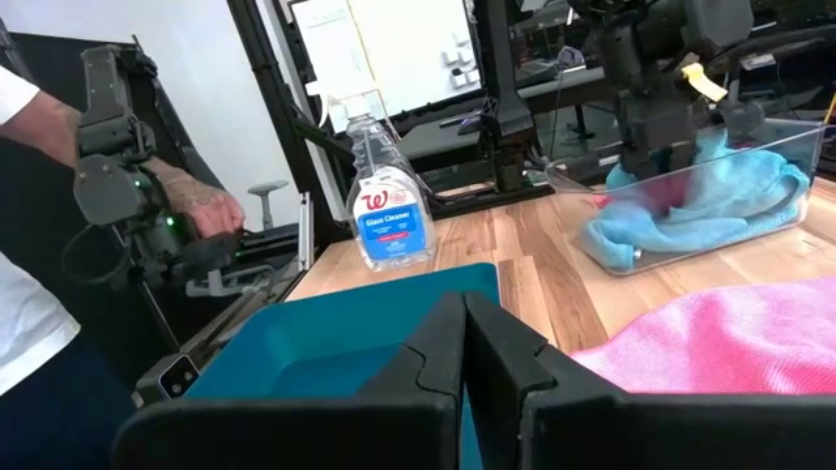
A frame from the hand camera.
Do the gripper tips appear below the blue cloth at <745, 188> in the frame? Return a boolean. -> True.
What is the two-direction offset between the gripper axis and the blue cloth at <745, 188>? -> Right 298 millimetres, down 43 millimetres.
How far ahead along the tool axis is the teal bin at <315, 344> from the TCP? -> Roughly 288 millimetres.
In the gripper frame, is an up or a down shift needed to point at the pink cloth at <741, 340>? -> Down.
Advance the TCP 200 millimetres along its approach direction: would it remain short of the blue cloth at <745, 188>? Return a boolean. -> True
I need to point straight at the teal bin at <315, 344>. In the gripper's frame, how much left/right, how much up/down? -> Left 129 millimetres, down 211 millimetres.
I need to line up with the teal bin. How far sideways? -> Left 129 millimetres.
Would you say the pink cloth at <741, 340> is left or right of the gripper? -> Right.
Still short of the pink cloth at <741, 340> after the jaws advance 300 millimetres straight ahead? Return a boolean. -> False
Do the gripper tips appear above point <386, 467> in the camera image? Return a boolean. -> True.
